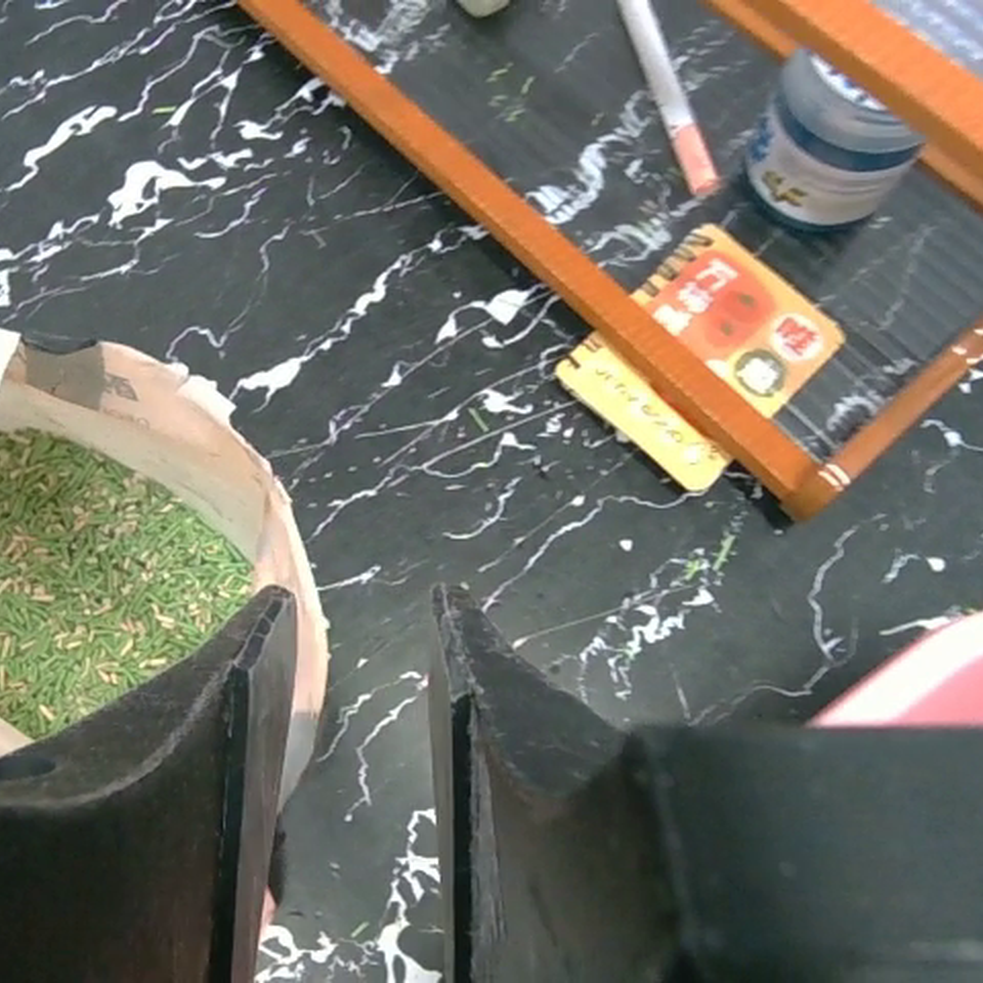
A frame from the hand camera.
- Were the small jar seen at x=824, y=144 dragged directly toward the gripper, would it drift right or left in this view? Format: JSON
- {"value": "left"}
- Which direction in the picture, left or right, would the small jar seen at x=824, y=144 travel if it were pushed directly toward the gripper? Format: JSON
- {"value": "left"}
